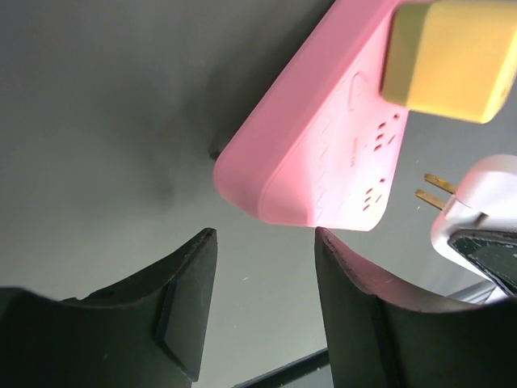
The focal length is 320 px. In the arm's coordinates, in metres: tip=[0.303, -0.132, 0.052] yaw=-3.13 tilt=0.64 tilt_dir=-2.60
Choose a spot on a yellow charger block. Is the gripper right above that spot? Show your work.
Yellow charger block: at (451, 66)
Going straight down, the gripper lands at: (227, 197)
Offset right in the image ≈ 0.065 m
Offset up in the image ≈ 0.073 m
Image right, in the arm's axes = (cos(yaw), sin(yaw)) = (cos(-3.13), sin(-3.13)) = (-1.000, -0.012)
Image up, in the arm's axes = (-sin(yaw), cos(yaw)) = (0.012, -1.000)
Move = offset right × image right + offset up × image up = 0.065 × (-1.000, -0.012) + 0.073 × (0.012, -1.000) = (-0.064, -0.074) m
Goal = tip + move = (0.303, -0.132) + (-0.064, -0.074) = (0.239, -0.206) m
Distance to move = √((-0.064)² + (-0.074)²) = 0.098 m
Lined up (within 0.02 m)? 0.098 ≥ 0.02, so no
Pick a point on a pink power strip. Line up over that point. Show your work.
Pink power strip: at (311, 158)
Going straight down, the gripper lands at: (227, 197)
Offset right in the image ≈ 0.017 m
Offset up in the image ≈ 0.039 m
Image right, in the arm's axes = (cos(yaw), sin(yaw)) = (cos(-3.13), sin(-3.13)) = (-1.000, -0.012)
Image up, in the arm's axes = (-sin(yaw), cos(yaw)) = (0.012, -1.000)
Move = offset right × image right + offset up × image up = 0.017 × (-1.000, -0.012) + 0.039 × (0.012, -1.000) = (-0.017, -0.039) m
Goal = tip + move = (0.303, -0.132) + (-0.017, -0.039) = (0.286, -0.171) m
Distance to move = √((-0.017)² + (-0.039)²) = 0.043 m
Already lined up (within 0.02 m)? 0.043 ≥ 0.02, so no
